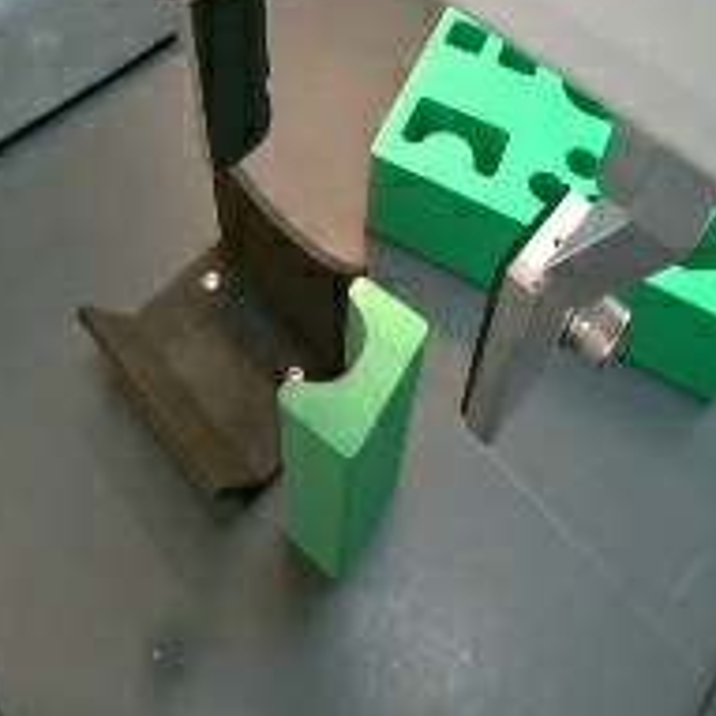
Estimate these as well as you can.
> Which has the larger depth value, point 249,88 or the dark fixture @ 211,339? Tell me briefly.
I think the dark fixture @ 211,339.
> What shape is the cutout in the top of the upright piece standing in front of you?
It is a rounded, roughly semicircular notch.
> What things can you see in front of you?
A green notched block, a larger green block with holes, a dark bracket, metal gripper parts and a grey surface.
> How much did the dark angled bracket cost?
Can't tell from the photo.
